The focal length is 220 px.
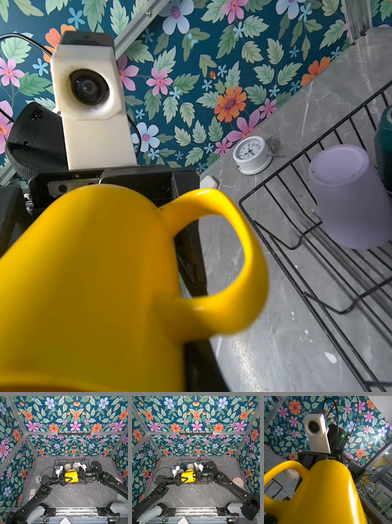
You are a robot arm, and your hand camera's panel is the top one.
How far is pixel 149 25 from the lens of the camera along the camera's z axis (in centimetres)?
50.9

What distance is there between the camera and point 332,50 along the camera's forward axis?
0.674 meters

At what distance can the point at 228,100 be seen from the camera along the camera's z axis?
66.8 centimetres

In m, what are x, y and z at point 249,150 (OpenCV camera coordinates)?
(0.131, -0.108, 0.560)

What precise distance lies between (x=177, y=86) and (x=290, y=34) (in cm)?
33.3

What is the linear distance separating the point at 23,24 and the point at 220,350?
2.409 ft

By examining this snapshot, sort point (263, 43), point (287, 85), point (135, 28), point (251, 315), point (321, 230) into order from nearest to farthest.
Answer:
point (251, 315), point (321, 230), point (135, 28), point (263, 43), point (287, 85)

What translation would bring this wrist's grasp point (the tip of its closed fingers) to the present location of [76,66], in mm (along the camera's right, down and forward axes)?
(-53, -112, 13)

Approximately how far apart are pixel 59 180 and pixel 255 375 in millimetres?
377

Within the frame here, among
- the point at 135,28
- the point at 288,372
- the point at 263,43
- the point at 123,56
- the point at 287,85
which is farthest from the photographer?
the point at 287,85

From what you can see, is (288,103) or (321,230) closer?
(321,230)

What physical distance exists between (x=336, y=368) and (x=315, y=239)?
0.563ft

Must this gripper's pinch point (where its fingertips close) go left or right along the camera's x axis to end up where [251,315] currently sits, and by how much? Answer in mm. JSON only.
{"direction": "right", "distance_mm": 26}

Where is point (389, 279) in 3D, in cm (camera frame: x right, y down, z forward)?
(25.3, 10.4, 32.0)

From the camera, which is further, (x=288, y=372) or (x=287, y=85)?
(x=287, y=85)

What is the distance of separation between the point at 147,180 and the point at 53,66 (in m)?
0.085

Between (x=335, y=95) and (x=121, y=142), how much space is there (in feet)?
1.908

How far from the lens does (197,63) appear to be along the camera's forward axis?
1.929 feet

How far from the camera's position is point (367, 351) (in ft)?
0.982

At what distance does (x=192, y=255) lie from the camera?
0.115 meters

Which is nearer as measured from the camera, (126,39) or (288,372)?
(288,372)

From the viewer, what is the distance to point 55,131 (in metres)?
0.197

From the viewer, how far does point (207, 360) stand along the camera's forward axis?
0.070 metres

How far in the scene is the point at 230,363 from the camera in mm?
373

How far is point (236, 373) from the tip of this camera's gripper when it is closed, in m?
0.349

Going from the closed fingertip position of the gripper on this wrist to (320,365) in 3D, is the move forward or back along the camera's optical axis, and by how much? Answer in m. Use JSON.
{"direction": "forward", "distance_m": 0.220}

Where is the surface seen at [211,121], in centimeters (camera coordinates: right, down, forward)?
(4.5, -21.8, 68.7)
